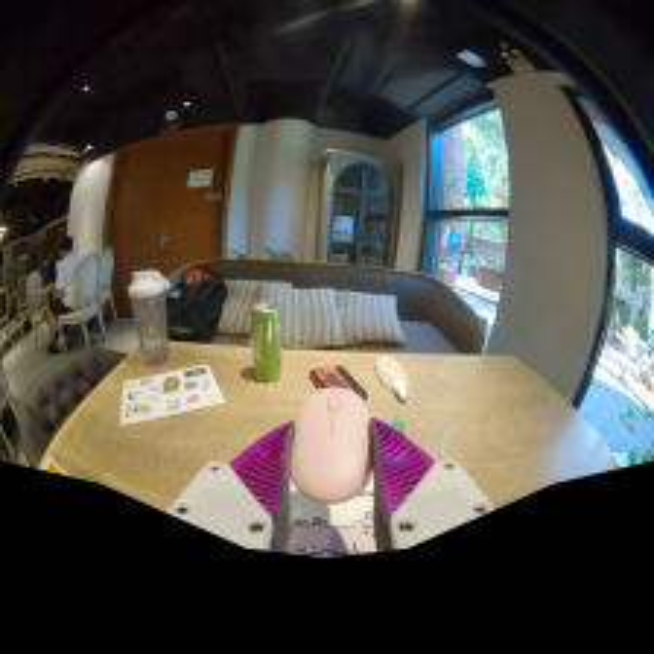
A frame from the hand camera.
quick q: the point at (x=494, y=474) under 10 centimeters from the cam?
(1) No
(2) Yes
(1)

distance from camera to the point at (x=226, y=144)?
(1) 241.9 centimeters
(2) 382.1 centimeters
(1)

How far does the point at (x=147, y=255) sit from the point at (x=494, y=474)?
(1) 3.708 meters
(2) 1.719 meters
(1)

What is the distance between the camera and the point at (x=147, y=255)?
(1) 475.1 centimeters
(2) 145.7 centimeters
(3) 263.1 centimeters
(3)

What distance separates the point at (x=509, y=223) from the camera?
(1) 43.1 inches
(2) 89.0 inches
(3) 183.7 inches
(1)

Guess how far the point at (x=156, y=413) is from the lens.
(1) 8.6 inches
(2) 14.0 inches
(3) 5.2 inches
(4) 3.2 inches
(2)

